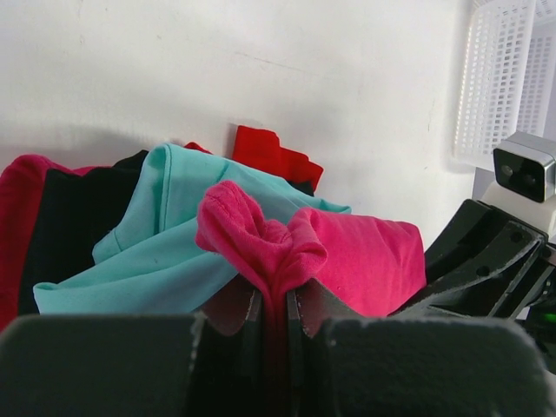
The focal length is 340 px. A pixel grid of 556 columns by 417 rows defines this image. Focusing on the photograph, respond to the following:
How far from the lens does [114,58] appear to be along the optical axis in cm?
22.1

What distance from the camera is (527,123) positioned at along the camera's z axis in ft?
2.41

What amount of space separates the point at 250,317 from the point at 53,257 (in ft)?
0.49

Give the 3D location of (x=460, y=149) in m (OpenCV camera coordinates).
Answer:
(0.351, -0.125, 0.662)

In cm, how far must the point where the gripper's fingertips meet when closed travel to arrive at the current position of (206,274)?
5.7

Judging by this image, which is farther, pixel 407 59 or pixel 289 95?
pixel 407 59

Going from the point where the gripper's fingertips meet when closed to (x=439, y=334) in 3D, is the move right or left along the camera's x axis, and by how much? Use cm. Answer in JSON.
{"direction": "right", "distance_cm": 1.7}

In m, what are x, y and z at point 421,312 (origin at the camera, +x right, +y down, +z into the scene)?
(0.104, 0.072, 0.249)

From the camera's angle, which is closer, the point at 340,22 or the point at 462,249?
the point at 462,249

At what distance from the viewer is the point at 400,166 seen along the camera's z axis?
0.53 metres

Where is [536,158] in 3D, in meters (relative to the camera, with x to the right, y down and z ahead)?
(0.180, -0.039, 0.237)

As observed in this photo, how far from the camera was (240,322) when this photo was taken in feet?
0.23

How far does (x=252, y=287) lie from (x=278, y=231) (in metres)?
0.03

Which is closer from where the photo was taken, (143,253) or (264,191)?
(143,253)

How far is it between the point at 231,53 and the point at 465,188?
0.67 m

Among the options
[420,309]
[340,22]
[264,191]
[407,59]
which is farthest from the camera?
[407,59]

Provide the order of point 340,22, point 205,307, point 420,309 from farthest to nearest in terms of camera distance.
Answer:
point 340,22 → point 420,309 → point 205,307

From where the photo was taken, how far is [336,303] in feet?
0.28

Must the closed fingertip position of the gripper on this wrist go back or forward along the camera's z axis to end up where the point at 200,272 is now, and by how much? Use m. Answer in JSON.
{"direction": "forward", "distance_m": 0.037}

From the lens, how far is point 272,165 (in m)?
0.30

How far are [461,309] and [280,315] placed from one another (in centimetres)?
22.7

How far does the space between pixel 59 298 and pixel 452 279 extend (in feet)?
0.81

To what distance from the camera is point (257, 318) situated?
0.07 meters

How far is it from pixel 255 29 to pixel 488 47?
0.52 m

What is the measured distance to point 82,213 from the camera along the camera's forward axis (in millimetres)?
178

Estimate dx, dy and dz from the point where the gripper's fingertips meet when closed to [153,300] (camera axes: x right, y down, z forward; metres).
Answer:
(-0.064, 0.027, 0.026)

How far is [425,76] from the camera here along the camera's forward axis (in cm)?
53.9
